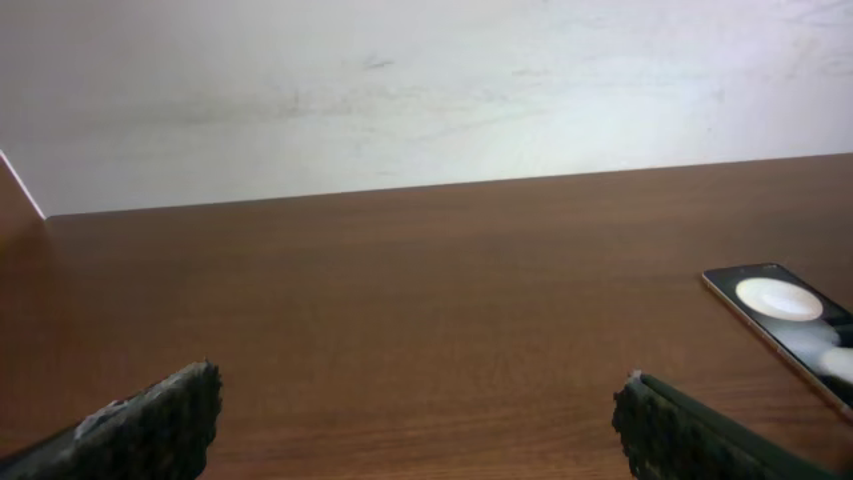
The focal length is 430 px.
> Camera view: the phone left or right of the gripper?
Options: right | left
right
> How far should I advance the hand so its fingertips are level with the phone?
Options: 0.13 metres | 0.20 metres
0.20 metres
